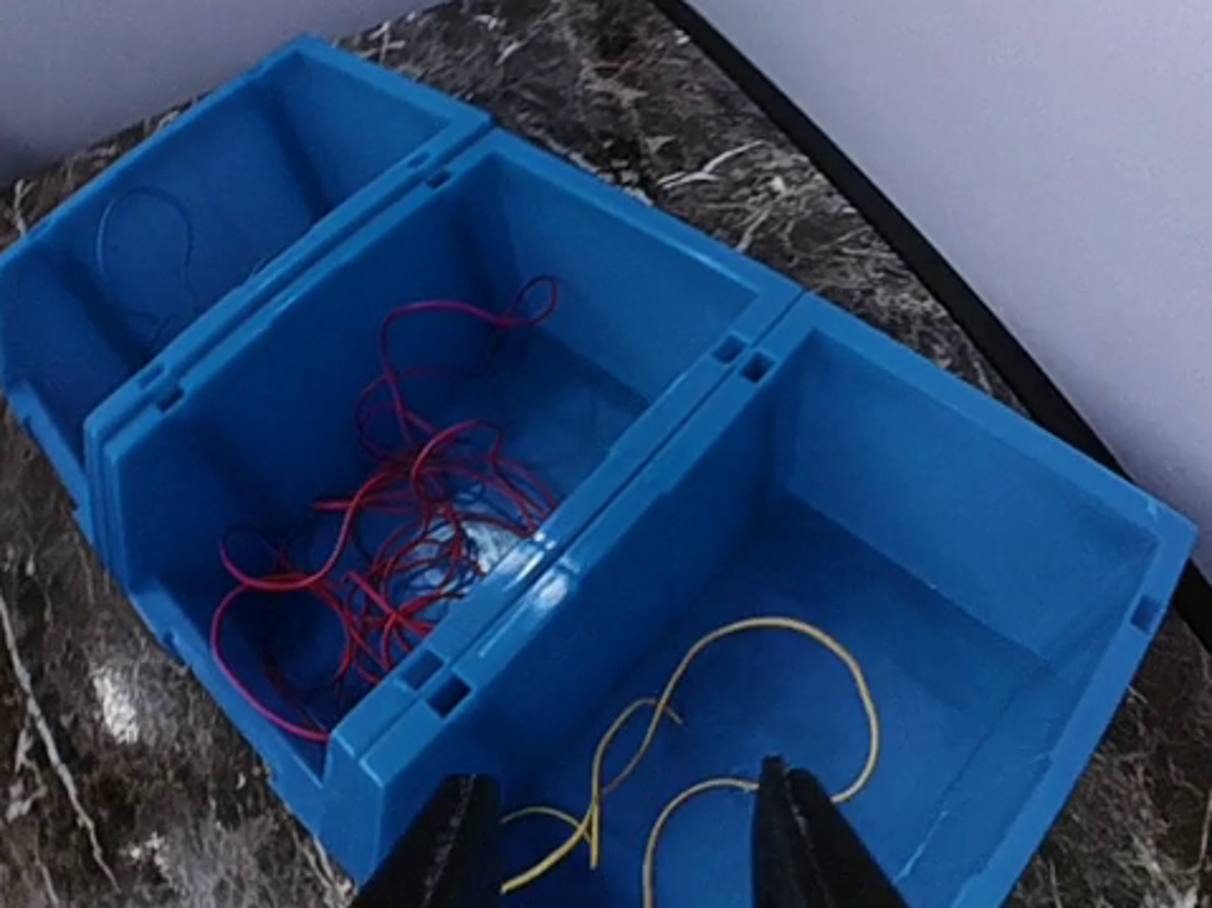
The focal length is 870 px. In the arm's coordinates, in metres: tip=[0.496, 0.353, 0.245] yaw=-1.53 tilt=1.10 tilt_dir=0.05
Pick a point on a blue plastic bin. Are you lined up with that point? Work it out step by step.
Blue plastic bin: at (132, 261)
Where the gripper would land if lowered vertically: (653, 900)
Gap right in the picture ≈ -0.254 m
Gap up in the picture ≈ 0.267 m
Picture right, in the arm's axes = (cos(yaw), sin(yaw)) = (cos(-1.53), sin(-1.53)) = (0.041, -0.999)
Picture up, in the arm's axes = (-sin(yaw), cos(yaw)) = (0.999, 0.041)
Move = gap right × picture right + gap up × picture up = -0.254 × (0.041, -0.999) + 0.267 × (0.999, 0.041) = (0.256, 0.265) m
Target = tip + move = (0.496, 0.353) + (0.256, 0.265) = (0.752, 0.618) m
Distance to move = √(0.256² + 0.265²) = 0.368 m
Lined up (within 0.02 m)? 0.368 ≥ 0.02, so no
